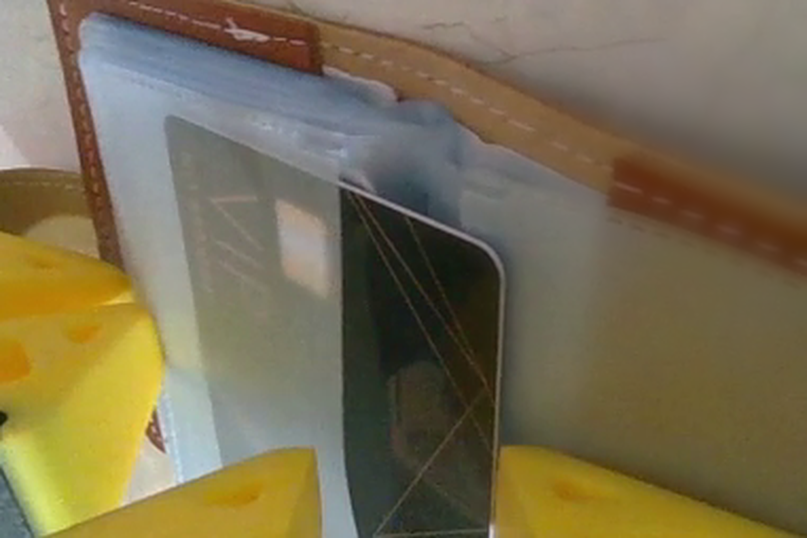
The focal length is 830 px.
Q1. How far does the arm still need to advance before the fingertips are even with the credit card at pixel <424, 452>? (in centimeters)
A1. Approx. 0.9 cm.

